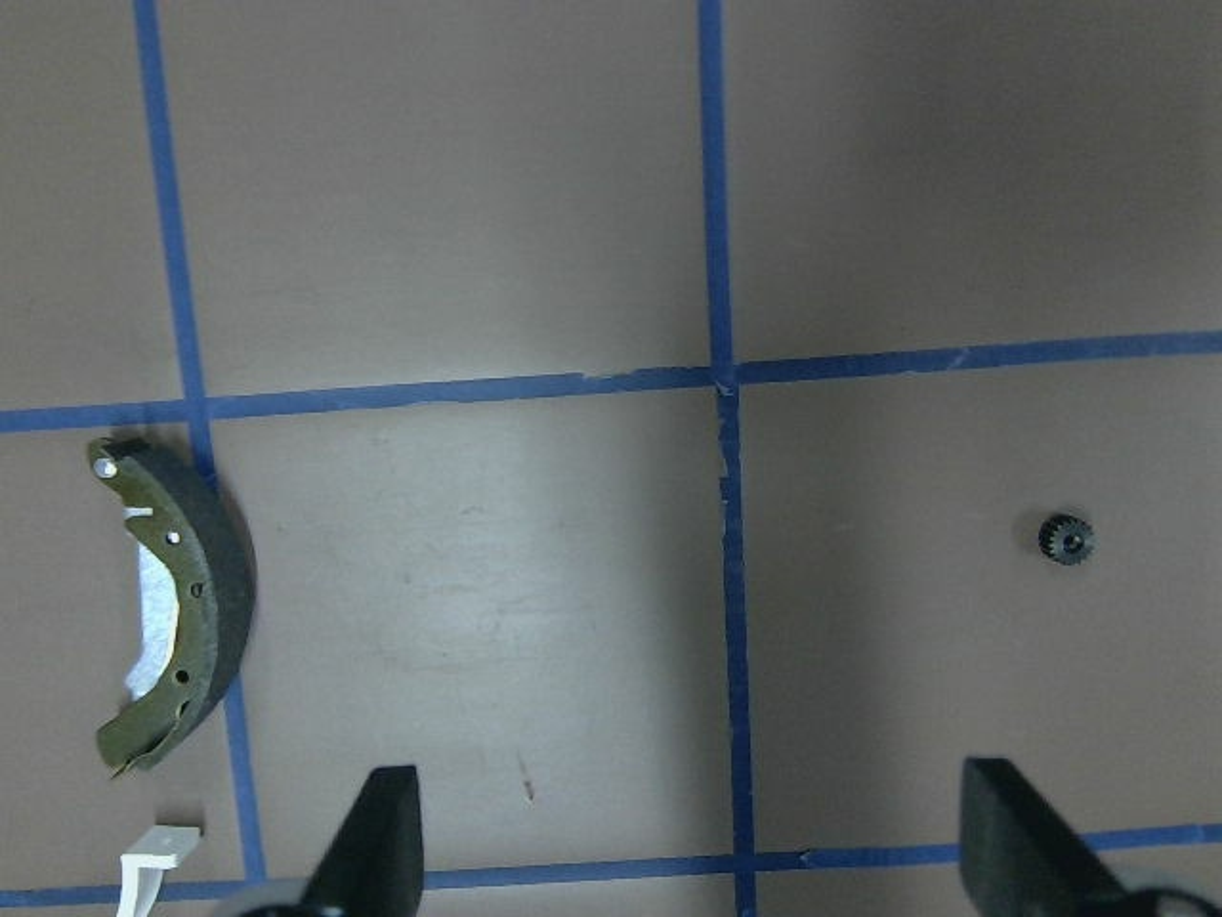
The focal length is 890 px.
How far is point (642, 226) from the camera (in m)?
0.387
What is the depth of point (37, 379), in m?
0.402
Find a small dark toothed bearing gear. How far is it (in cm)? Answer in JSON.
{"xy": [1066, 535], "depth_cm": 40.1}
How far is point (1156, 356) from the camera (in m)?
0.393
